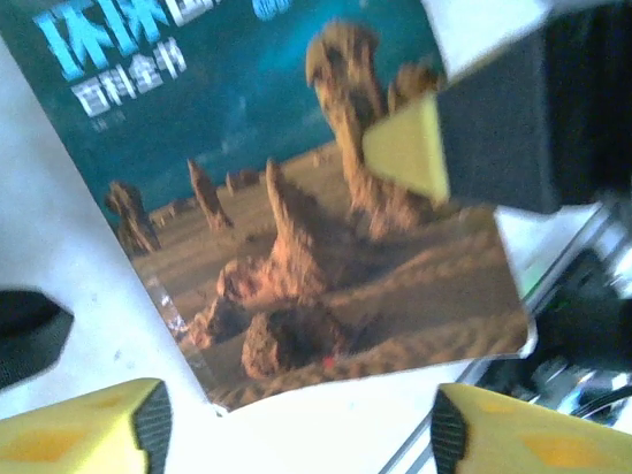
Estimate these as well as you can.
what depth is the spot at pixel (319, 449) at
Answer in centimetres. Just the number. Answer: 27.8
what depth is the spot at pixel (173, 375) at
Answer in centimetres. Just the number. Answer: 24.1
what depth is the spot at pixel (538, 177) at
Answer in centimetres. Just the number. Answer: 14.4
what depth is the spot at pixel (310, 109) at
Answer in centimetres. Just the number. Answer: 18.2
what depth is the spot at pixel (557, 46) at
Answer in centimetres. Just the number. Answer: 13.4
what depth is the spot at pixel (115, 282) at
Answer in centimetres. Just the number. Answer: 23.4
